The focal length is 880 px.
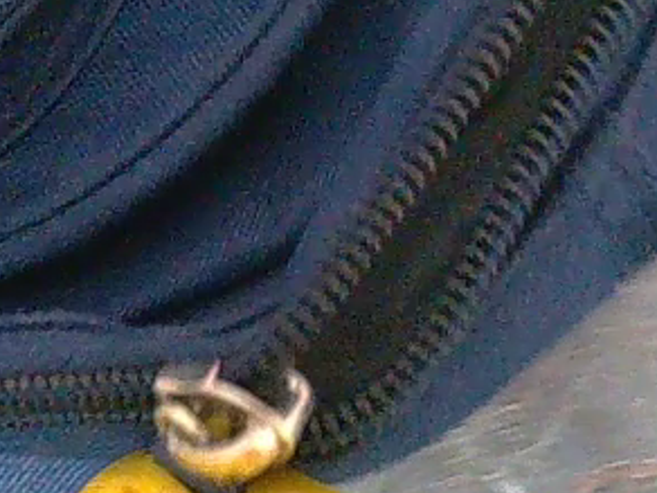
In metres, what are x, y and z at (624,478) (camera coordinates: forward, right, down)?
(0.161, 0.051, 0.040)

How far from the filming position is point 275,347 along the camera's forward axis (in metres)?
0.084

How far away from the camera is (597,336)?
0.534 feet

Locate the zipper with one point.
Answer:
[525,77]

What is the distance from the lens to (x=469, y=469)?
16.6 centimetres

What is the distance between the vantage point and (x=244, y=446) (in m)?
0.082

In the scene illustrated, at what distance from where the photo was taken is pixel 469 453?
0.166 meters

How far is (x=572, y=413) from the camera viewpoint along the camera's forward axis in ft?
0.535

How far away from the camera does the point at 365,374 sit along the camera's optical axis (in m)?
0.089

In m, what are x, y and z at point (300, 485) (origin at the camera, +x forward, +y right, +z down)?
(0.087, -0.003, 0.023)

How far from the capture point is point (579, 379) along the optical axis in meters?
0.163
